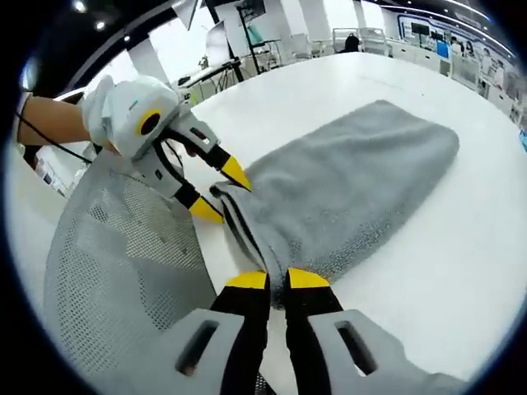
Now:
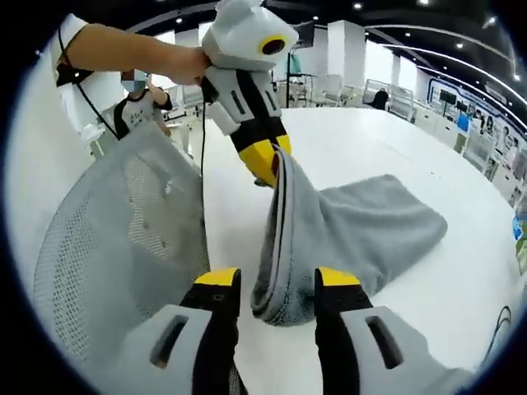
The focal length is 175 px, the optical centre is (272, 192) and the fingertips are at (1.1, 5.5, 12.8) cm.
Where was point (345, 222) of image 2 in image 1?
[343, 154]
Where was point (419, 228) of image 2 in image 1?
[430, 143]
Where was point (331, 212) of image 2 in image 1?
[324, 151]
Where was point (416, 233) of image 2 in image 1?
[429, 148]
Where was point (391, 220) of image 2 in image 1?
[397, 140]
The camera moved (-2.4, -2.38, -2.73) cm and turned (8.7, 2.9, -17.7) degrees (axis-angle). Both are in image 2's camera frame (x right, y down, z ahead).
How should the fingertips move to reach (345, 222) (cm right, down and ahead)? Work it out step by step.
In image 1: (343, 154)
Lens distortion: too large to triangulate
Depth by eye ≈ 23.2 cm
Right of the camera ≈ 10.4 cm
Down from the camera ≈ 4.3 cm
Offset = (right, down, depth) − fingertips = (10.4, 4.3, 23.2) − (1.1, 5.5, 12.8) = (9.3, -1.2, 10.4) cm
Between the fingers? no
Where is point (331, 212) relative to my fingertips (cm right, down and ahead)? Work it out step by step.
In image 1: (324, 151)
Lens distortion: too large to triangulate
Depth by eye ≈ 24.4 cm
Right of the camera ≈ 8.6 cm
Down from the camera ≈ 3.0 cm
Offset = (right, down, depth) − fingertips = (8.6, 3.0, 24.4) − (1.1, 5.5, 12.8) = (7.5, -2.5, 11.6) cm
Between the fingers? no
